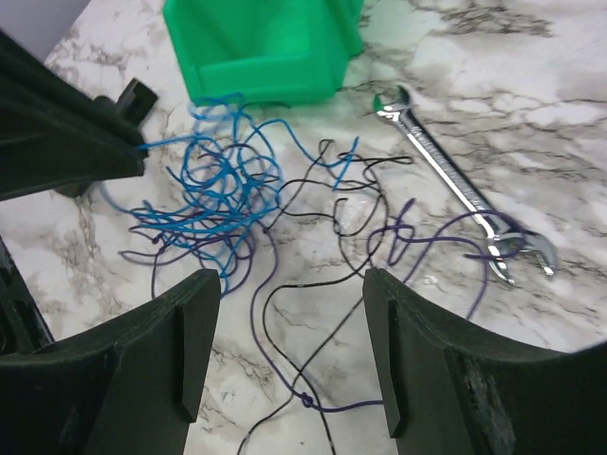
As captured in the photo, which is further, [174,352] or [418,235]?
[418,235]

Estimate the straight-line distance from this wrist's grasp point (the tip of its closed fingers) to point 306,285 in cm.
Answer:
8.1

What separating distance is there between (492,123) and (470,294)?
0.329ft

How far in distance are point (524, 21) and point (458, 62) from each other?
4.4 centimetres

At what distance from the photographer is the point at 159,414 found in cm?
9.0

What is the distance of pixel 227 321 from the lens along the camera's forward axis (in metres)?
0.24

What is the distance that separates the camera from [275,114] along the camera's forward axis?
0.943 feet

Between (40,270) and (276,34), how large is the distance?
30.6 centimetres

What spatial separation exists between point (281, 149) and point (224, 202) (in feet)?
0.19

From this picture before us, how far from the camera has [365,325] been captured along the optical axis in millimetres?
206

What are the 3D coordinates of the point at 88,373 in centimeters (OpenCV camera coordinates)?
(-3.7, 2.4, 6.2)

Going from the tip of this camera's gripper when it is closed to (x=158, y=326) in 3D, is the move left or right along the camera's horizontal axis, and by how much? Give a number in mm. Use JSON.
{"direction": "left", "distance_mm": 30}

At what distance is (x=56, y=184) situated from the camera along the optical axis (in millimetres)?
161

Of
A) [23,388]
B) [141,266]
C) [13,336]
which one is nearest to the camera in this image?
[23,388]

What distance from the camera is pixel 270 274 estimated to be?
0.24 metres

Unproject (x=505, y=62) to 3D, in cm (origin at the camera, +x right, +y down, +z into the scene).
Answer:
(12.1, -10.2, 22.3)

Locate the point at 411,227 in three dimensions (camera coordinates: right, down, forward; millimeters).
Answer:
(60, -1, 214)

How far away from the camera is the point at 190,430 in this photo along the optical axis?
0.23 metres

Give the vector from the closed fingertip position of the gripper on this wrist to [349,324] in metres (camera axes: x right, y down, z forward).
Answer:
(0.031, 0.034, 0.061)

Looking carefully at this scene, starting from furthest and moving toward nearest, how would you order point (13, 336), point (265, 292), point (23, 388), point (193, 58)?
point (13, 336)
point (193, 58)
point (265, 292)
point (23, 388)

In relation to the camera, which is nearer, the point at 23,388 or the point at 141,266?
the point at 23,388

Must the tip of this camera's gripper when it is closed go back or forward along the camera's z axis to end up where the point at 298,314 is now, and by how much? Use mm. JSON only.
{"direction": "forward", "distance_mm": 76}

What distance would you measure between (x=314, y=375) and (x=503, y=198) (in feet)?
0.47

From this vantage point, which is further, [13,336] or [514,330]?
[13,336]

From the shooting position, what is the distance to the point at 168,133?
0.34m

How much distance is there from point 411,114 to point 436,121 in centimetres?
1.6

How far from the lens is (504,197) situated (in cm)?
19.8
